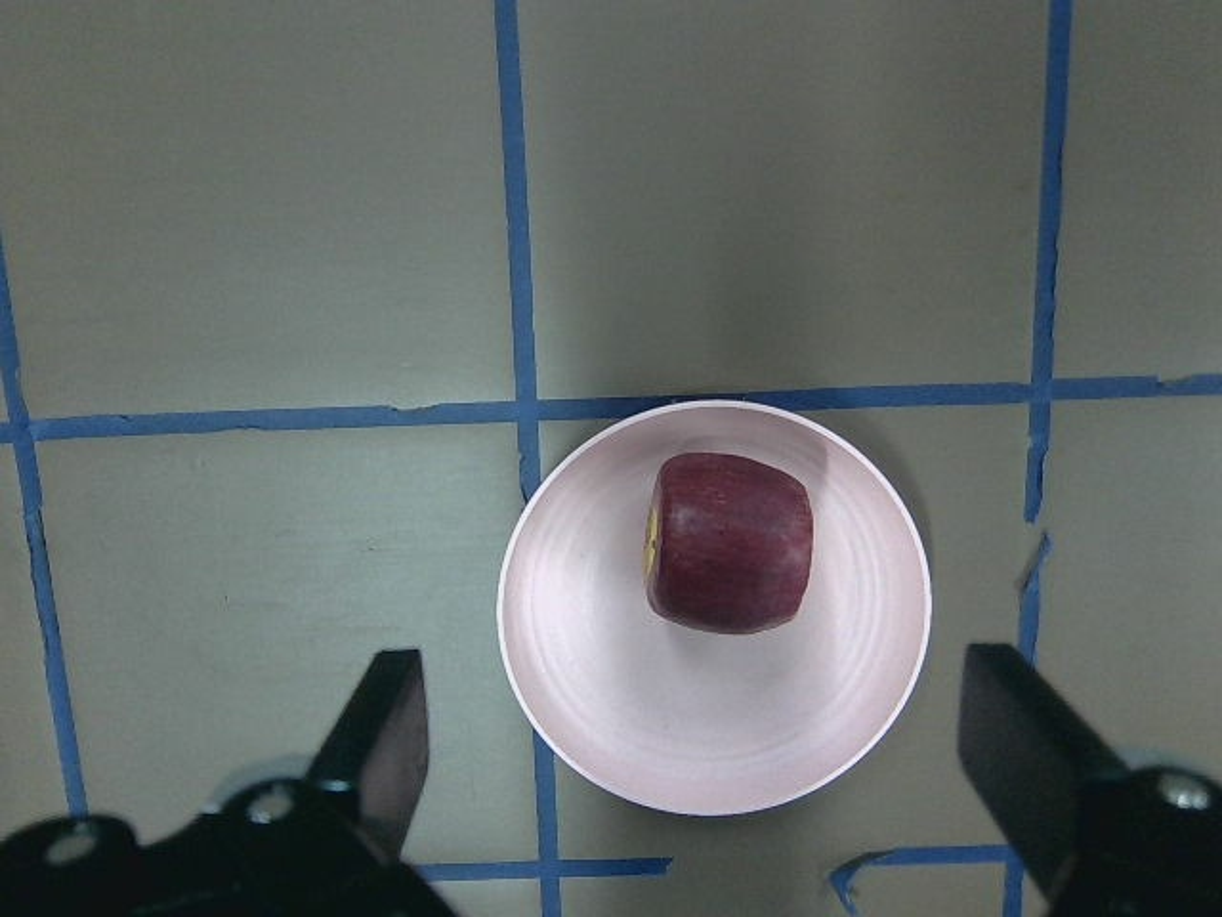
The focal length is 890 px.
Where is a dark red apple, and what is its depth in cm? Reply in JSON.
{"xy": [732, 541], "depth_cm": 34.8}
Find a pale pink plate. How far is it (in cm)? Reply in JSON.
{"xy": [707, 736], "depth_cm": 43.8}
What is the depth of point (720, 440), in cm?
40.6
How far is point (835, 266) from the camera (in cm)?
40.8
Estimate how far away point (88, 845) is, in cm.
9.3
